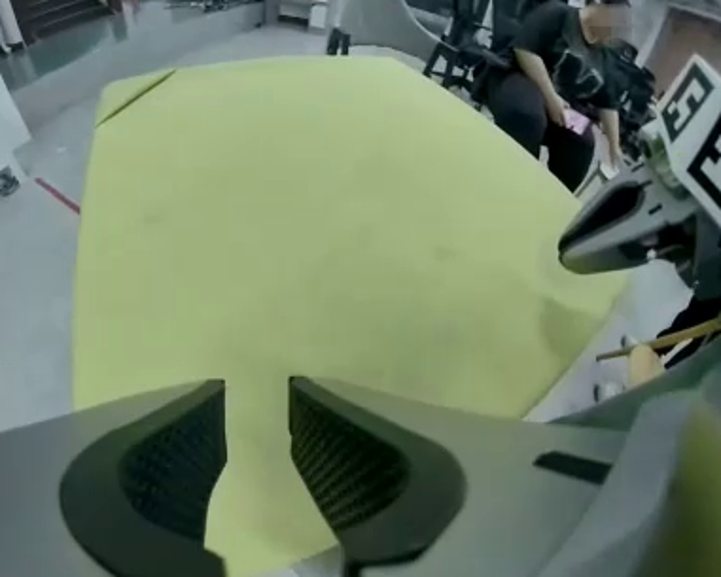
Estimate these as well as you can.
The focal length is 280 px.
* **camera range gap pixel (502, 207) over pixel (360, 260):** 10 centimeters
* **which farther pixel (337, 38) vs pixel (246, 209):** Pixel (337, 38)
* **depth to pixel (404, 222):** 28 centimeters
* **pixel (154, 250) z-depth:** 18 centimeters
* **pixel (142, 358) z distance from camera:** 15 centimeters
